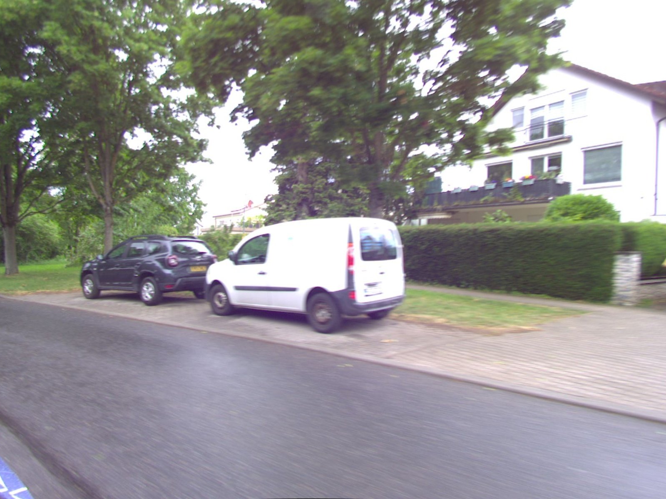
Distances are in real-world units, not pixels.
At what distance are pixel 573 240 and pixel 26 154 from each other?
73.4 ft

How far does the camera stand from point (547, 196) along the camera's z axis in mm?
19096

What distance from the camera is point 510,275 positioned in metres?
12.0

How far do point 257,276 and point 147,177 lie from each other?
12409 millimetres

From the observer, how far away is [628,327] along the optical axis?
688 centimetres

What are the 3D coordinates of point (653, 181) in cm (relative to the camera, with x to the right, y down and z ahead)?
(1363, -282, 1833)

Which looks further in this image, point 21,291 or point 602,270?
point 21,291

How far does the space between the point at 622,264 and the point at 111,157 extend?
15828 millimetres

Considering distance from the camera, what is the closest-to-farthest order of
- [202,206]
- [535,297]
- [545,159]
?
[535,297] < [545,159] < [202,206]

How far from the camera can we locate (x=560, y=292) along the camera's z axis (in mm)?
11073

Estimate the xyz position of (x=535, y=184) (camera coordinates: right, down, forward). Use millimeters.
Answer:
(9438, -2970, 19896)

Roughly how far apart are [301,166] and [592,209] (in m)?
13.6

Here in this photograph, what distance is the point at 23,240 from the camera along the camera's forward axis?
31.0 m

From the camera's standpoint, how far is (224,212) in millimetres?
69334

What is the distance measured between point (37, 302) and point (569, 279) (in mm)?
13685

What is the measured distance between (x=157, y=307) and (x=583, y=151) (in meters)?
20.2

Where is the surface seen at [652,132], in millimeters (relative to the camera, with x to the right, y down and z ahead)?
(13552, -4827, 18269)

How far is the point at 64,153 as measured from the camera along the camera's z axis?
18.4 m

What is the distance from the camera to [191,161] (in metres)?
14.5

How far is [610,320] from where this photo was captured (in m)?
7.40

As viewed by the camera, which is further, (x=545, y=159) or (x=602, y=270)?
(x=545, y=159)

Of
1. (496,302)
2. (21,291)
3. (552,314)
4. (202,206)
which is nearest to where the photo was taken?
(552,314)

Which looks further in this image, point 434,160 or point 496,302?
point 434,160
